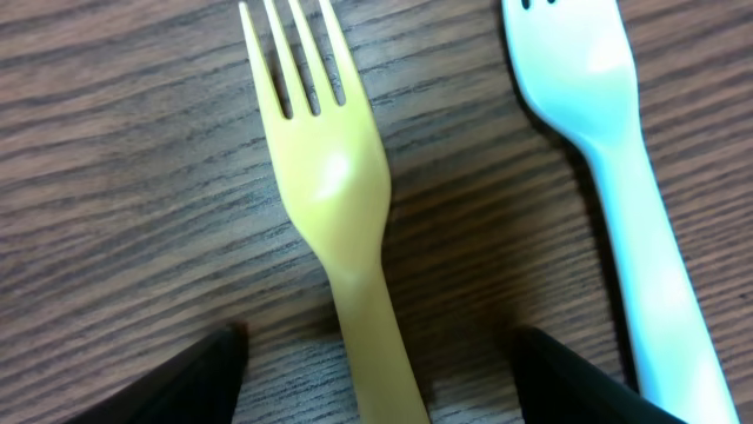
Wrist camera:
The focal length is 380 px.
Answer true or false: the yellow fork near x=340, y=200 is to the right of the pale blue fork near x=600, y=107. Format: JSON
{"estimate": "false"}
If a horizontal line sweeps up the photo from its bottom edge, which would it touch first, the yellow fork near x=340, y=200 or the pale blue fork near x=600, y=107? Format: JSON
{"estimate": "the yellow fork"}
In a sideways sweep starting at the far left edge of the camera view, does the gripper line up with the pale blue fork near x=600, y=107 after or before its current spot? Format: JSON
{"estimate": "after"}
